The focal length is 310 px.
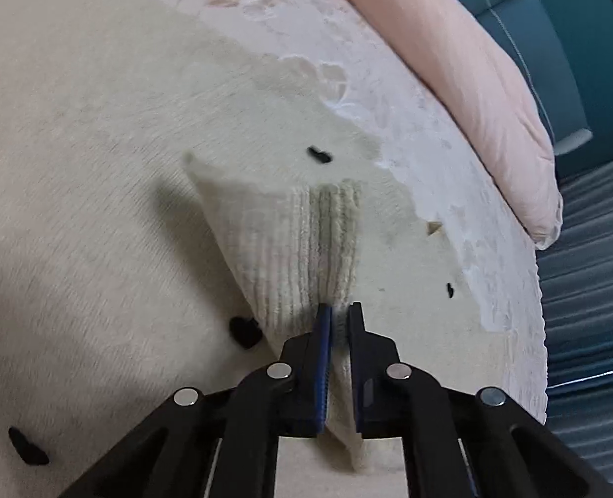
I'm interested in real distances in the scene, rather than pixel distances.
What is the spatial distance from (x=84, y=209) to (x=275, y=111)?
0.521 feet

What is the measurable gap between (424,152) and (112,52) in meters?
0.415

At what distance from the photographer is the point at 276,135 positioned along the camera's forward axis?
0.212 metres

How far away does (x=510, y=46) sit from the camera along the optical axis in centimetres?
97.7

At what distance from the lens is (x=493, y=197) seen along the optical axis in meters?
0.753

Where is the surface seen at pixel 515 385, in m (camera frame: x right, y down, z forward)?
(0.445, 0.311, 0.505)

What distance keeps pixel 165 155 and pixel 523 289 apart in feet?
3.244

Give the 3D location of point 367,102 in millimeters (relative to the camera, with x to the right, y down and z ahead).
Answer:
(71, -176, 333)

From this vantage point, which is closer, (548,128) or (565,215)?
(548,128)

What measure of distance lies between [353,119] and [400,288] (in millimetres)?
181

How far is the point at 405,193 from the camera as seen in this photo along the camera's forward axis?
29.3 cm

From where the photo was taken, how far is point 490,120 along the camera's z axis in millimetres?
636

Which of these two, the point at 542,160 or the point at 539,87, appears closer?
the point at 542,160

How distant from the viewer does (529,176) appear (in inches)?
33.66

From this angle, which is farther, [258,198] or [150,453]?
[258,198]

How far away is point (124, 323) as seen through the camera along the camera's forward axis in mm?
117

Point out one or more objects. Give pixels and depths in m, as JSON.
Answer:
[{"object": "ribbed cuff", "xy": [301, 243], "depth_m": 0.131}]

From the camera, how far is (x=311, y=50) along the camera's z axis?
0.929 ft
